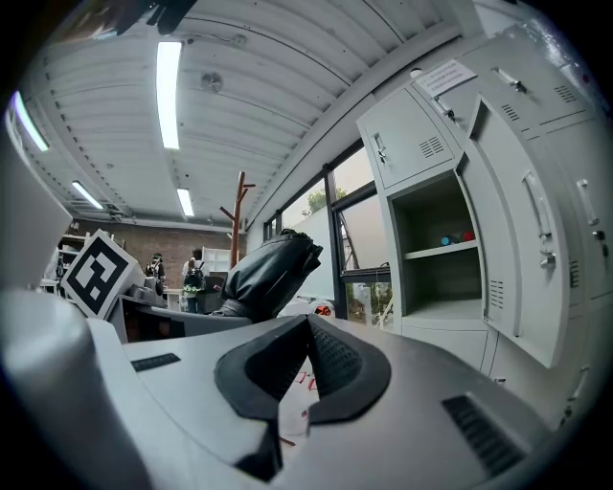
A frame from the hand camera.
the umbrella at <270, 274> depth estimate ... 17 centimeters
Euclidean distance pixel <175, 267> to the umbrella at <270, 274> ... 475 centimeters
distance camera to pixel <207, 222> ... 366 centimeters
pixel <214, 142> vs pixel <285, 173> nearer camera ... pixel <214, 142>
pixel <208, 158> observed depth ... 178 centimeters
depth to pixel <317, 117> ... 142 centimeters
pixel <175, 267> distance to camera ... 316 centimeters
